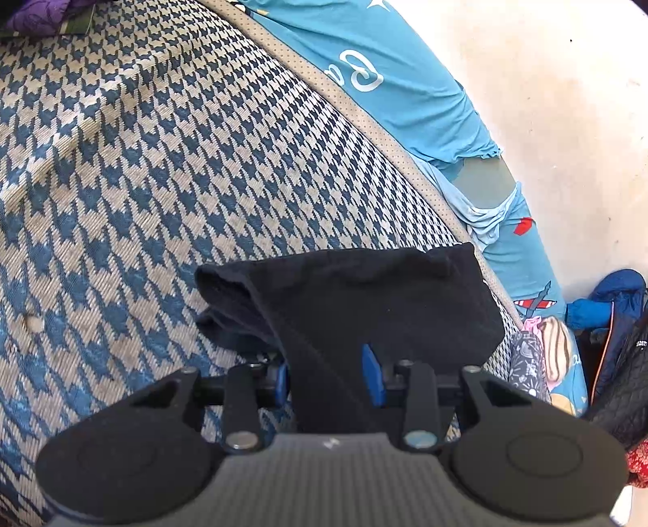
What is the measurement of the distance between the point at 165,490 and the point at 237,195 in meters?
0.198

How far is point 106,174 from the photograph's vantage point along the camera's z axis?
131 mm

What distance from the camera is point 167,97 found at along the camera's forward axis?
0.598 feet

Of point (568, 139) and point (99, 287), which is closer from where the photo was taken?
point (99, 287)

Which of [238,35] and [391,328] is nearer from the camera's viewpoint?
[391,328]

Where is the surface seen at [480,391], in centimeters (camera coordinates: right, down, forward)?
(4.4, 3.4, 7.8)

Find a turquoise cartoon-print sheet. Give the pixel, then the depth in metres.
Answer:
(364,61), 0.370 metres

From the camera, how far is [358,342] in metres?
0.214

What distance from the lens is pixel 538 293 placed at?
72.8 cm

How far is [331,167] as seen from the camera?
31.1 cm

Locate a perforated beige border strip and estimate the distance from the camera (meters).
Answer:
(366, 118), 0.413 meters

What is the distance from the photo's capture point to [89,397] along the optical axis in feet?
0.298

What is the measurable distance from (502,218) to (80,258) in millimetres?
659

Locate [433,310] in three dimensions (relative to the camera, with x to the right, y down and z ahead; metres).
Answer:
(0.111, 0.034, 0.314)

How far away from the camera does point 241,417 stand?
7.1cm

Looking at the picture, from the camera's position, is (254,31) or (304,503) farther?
(254,31)

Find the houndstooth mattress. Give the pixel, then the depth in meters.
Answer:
(161, 161), 0.164 meters

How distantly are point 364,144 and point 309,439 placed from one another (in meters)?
0.410

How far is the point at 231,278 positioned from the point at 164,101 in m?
0.166

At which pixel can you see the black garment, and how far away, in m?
(364, 300), 0.240 m

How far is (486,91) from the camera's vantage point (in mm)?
450

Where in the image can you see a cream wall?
(567, 101)
